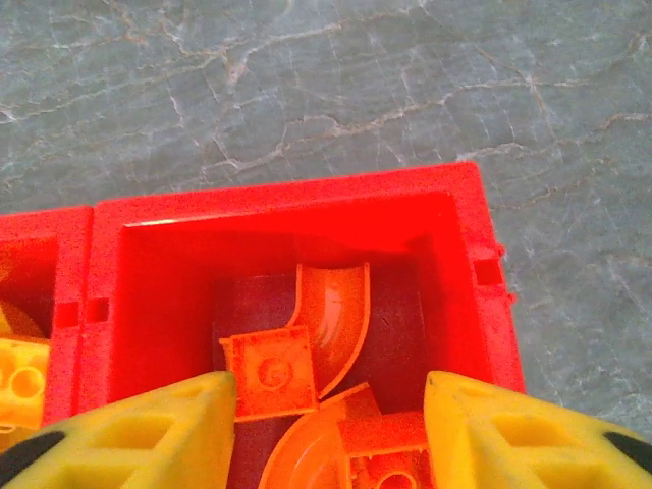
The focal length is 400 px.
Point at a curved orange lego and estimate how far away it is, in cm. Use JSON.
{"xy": [333, 297], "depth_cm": 17.2}
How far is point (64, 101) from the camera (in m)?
0.235
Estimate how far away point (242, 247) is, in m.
0.145
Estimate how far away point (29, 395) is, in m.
0.149
